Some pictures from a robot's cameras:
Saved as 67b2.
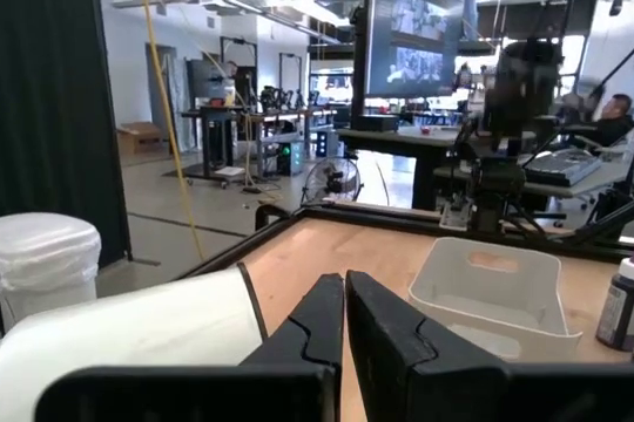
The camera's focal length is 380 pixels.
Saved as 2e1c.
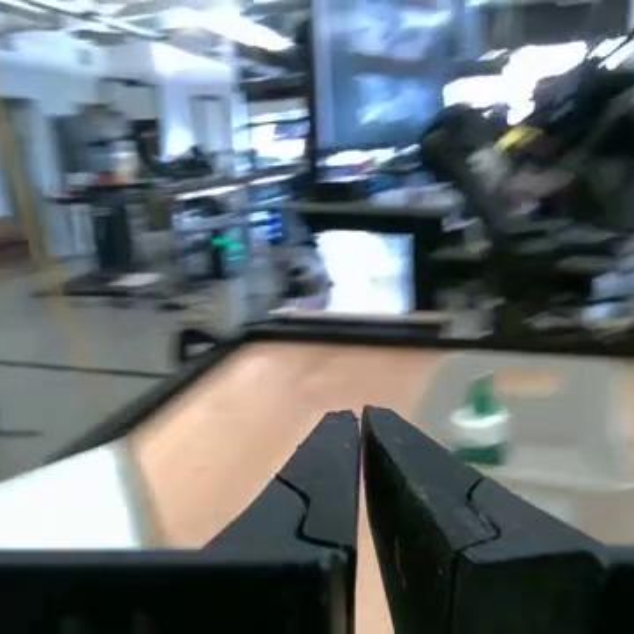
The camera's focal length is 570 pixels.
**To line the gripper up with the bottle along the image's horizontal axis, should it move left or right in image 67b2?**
right

